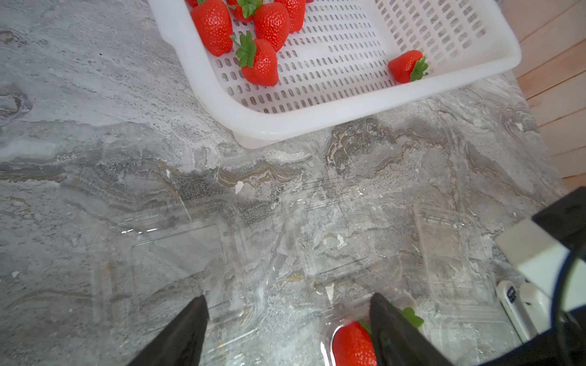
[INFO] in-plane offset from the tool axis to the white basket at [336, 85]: 2.4 inches to the right, 3.1 inches up
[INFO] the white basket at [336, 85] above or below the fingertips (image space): above
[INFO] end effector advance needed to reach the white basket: 8.6 inches
